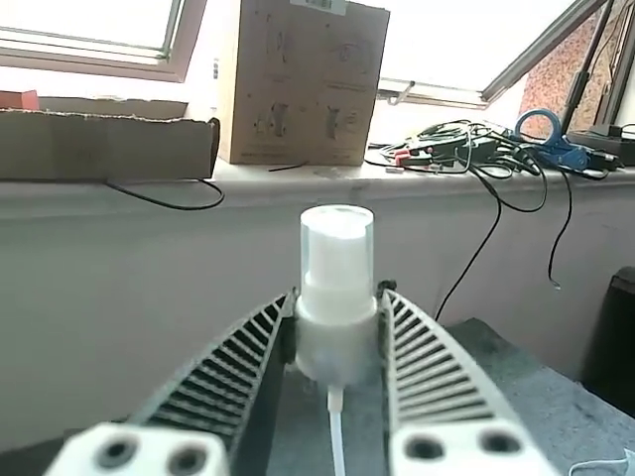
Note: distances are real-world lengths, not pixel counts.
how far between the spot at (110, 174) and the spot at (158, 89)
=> ~54.4 centimeters
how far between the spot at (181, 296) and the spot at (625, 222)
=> ~100.0 centimeters
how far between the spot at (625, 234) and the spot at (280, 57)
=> ~95.2 centimeters
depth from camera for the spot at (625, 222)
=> ~101.2 centimeters
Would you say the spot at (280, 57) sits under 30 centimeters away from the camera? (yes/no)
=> no
